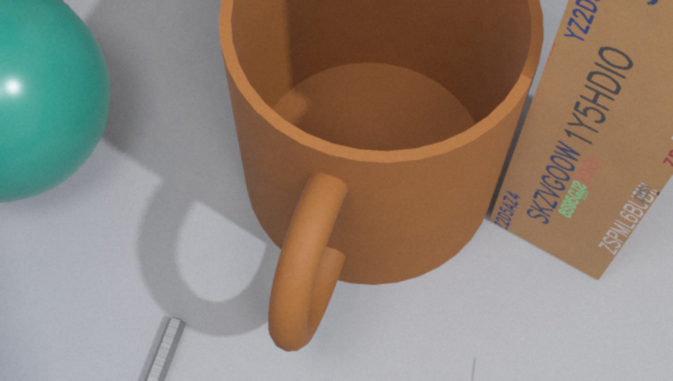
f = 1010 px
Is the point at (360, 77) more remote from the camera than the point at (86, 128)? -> Yes
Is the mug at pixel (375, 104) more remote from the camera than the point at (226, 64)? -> Yes
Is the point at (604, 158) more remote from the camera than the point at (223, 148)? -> No
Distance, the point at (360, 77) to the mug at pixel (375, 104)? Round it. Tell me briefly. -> It's about 1 cm.
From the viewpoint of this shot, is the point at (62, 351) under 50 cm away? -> Yes
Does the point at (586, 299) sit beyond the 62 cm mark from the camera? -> No
